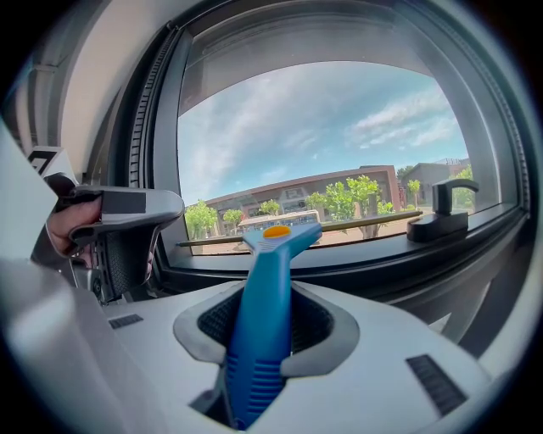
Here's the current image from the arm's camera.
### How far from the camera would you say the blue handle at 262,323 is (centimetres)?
6.7 cm

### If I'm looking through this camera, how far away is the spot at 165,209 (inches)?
3.7 in

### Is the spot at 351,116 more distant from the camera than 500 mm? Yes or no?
yes

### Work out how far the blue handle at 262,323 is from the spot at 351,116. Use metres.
1.284 m

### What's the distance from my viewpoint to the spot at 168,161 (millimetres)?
196 mm

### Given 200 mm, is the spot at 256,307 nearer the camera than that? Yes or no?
yes

